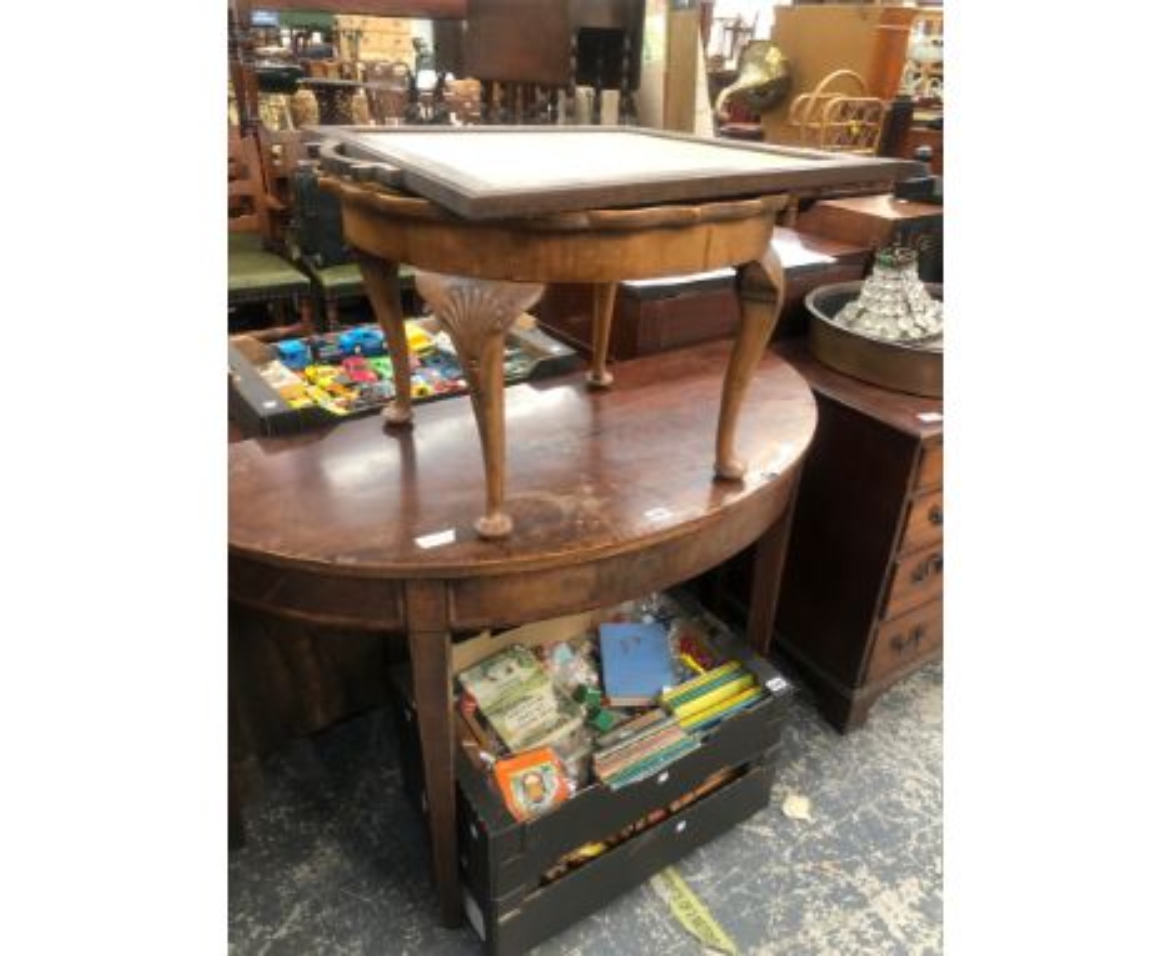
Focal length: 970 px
**Question:** Compute the depth difference, the spot at <859, 494> minus the spot at <454, 301>. Measure in m.
**Answer:** 0.66

**Question:** Tell me how far into the scene the black plastic crate located at <594, 809> sits, measured from the camera. Measure in m.
**Answer:** 1.42

**Question:** How much is the distance from the spot at <736, 739> to the black plastic crate located at <594, 809> (m)?
**Answer:** 0.28

**Question:** Let me know the depth of the spot at <594, 701>. Measure in m.
**Answer:** 1.57

**Question:** The spot at <859, 494> and the spot at <594, 701>: distance (m)?
**Answer:** 0.62

